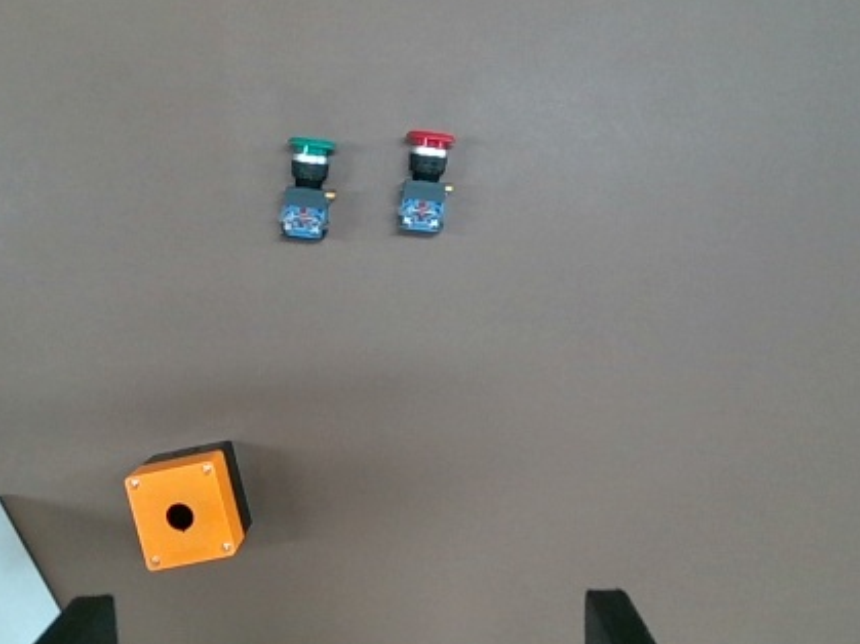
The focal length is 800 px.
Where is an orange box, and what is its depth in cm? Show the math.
Position in the image: (187, 493)
Endpoints: (133, 521), (243, 493)
Size in pixels = sqrt((243 - 133)^2 + (521 - 493)^2) = 114 px
Real size: about 8.6 cm
Depth = focal length * real size / size in pixels = 800 * 8.6 / 114 = 60.4 cm
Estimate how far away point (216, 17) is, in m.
0.63
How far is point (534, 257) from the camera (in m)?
0.65
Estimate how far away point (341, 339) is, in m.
0.66
